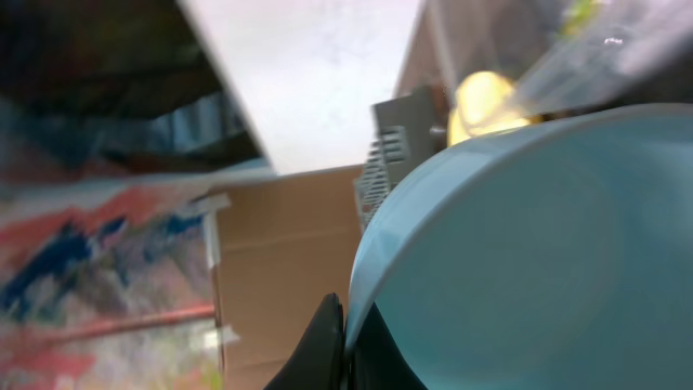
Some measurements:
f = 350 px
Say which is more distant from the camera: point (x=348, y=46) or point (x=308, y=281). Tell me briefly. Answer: Of the two, point (x=348, y=46) and point (x=308, y=281), the farther is point (x=308, y=281).
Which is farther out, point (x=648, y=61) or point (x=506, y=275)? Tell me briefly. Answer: When point (x=648, y=61) and point (x=506, y=275) are compared by camera distance, the farther is point (x=648, y=61).
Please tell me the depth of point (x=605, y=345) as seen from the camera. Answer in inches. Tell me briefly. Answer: Seen from the camera, point (x=605, y=345) lies at a depth of 5 inches.
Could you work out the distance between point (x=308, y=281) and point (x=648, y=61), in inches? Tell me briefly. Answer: The distance from point (x=308, y=281) to point (x=648, y=61) is 44 inches.
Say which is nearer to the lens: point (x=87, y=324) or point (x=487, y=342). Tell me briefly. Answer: Between point (x=87, y=324) and point (x=487, y=342), the one that comes first in depth is point (x=487, y=342).
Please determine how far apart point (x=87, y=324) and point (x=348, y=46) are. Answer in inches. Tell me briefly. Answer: The distance from point (x=87, y=324) to point (x=348, y=46) is 50 inches.
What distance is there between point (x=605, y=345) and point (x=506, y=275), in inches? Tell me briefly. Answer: Point (x=506, y=275) lies at a distance from point (x=605, y=345) of about 2 inches.
